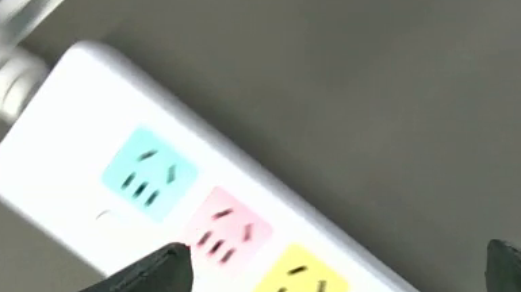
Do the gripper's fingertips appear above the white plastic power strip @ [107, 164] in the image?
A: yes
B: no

B

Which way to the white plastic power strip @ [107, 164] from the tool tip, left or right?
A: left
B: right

A

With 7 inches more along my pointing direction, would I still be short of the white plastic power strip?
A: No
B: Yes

A

